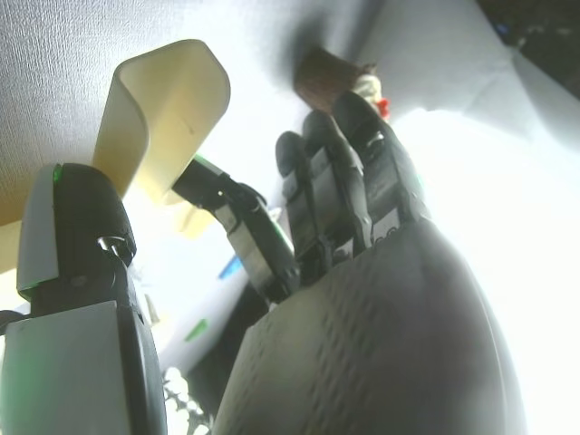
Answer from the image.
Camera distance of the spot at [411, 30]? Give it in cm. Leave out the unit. 26.4
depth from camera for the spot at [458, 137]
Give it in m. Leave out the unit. 0.271
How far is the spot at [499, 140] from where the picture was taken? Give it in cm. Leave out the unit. 25.3
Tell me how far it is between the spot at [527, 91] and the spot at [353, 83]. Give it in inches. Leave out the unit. 5.7
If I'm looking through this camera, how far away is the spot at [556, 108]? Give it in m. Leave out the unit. 0.237
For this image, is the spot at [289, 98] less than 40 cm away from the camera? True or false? True
